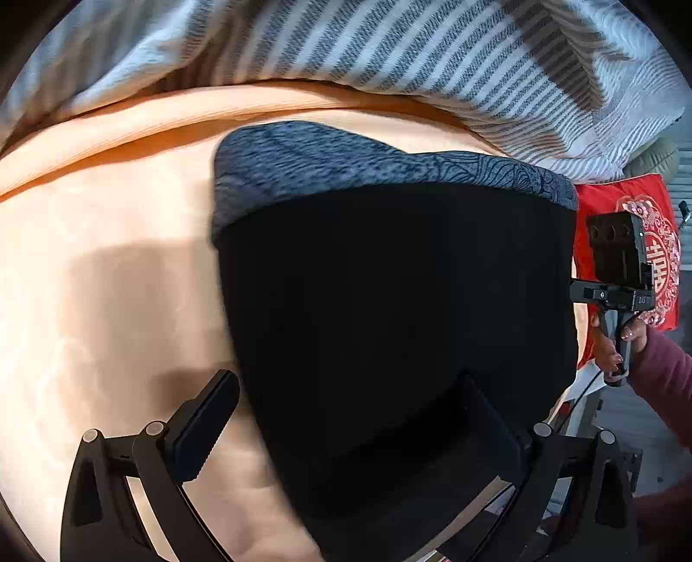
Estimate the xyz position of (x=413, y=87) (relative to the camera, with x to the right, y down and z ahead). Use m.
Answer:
(0.036, -0.114, 0.111)

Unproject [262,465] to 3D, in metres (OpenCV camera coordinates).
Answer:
(-0.046, 0.093, 0.118)

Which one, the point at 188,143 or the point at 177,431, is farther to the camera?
the point at 188,143

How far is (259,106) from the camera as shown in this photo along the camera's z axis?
0.11 m

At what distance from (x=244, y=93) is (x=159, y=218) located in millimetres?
77

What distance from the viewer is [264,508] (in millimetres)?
114

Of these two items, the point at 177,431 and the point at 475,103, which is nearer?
the point at 177,431

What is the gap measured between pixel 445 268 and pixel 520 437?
0.08 m

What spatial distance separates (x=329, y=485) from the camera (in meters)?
0.10

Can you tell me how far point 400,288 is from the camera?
111 mm

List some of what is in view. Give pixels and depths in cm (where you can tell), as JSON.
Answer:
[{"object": "grey-blue patterned waistband", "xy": [346, 168]}, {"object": "grey-and-white striped blanket", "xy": [389, 55]}, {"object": "peach bed sheet", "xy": [99, 302]}, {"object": "folded black pants", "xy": [397, 329], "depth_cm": 11.0}, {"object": "red embroidered cushion", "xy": [649, 242]}, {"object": "maroon sleeve", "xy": [659, 373]}]

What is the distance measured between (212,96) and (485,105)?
0.16 metres

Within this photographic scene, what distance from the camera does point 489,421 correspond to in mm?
80

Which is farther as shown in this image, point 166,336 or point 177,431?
point 166,336

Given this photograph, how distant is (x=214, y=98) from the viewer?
0.307ft

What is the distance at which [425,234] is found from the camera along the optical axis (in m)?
0.12

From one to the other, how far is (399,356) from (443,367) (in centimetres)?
2.2

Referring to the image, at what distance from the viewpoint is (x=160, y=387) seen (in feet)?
0.32
